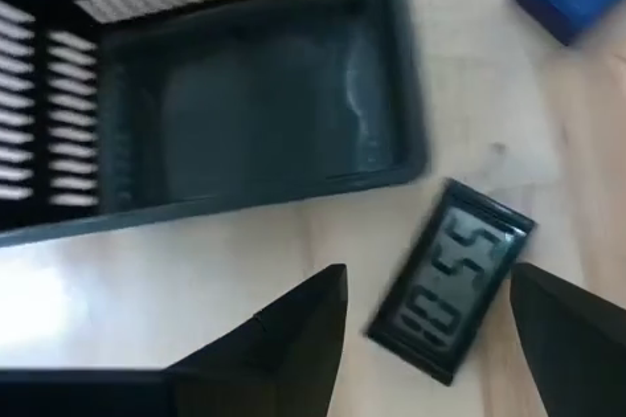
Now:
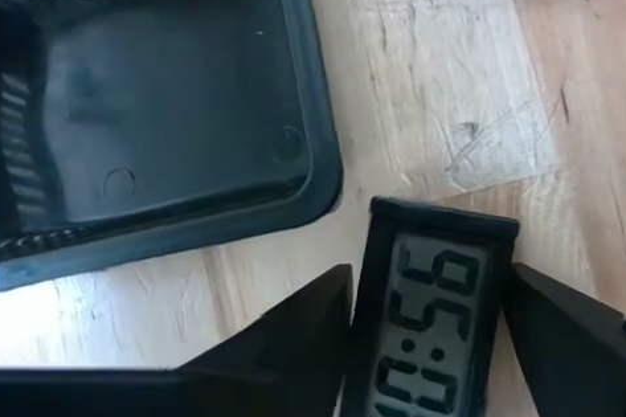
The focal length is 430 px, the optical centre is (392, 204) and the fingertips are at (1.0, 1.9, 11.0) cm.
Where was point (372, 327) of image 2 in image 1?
[415, 261]
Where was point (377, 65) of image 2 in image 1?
[435, 100]
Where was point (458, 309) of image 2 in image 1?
[478, 269]
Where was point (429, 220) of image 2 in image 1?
[476, 201]
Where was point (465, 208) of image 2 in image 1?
[498, 201]
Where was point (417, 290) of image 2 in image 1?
[454, 248]
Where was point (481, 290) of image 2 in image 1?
[496, 261]
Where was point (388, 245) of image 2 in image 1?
[442, 212]
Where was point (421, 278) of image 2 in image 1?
[459, 240]
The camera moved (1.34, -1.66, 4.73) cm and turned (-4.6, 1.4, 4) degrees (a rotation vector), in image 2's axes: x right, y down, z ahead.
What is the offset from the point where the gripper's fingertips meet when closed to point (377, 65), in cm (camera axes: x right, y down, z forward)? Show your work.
In image 1: (435, 100)
Lens distortion: small
Without the rotation = (435, 100) rotated by (4.6, -1.4, -4) degrees = (417, 60)
Shift in x = 417 - 377 = 40 px
Pixels from centre = 417 - 392 = 25 px
Depth = (focal length * move right - pixels from centre * move ahead) / shift = (430 * 1.34 - 25 * 4.73) / 40 = (576.2 - 118.25) / 40 = 457.95 / 40 = 11.4 cm
Right of the camera = (x - centre x) * depth / focal length = (377 - 392) * 11.4 / 430 = -0.4 cm
Down from the camera = (y - centre y) * depth / focal length = (65 - 204) * 11.4 / 430 = -3.7 cm
From the fingertips = (right, down, depth) - fingertips = (-0.4, -3.7, 11.4) - (1.0, 1.9, 11.0) = (-1.4, -5.6, 0.4) cm
Would the fingertips close on that exact spot? no
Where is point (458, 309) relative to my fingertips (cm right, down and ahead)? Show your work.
In image 1: (478, 269)
Lens distortion: small
Without the rotation = (478, 269) rotated by (4.6, -1.4, -4) degrees = (470, 228)
Shift in y = 228 - 309 = -81 px
Pixels from centre = 228 - 204 = 24 px
Depth = (focal length * move down - pixels from centre * move ahead) / shift = (430 * (-1.66) - 24 * 4.73) / (-81) = (-713.8 - 113.52) / (-81) = -827.32 / (-81) = 10.2 cm
Right of the camera = (x - centre x) * depth / focal length = (458 - 392) * 10.2 / 430 = 1.6 cm
Down from the camera = (y - centre y) * depth / focal length = (309 - 204) * 10.2 / 430 = 2.5 cm
From the fingertips = (right, down, depth) - fingertips = (1.6, 2.5, 10.2) - (1.0, 1.9, 11.0) = (0.6, 0.6, -0.8) cm
Would the fingertips close on that exact spot? yes
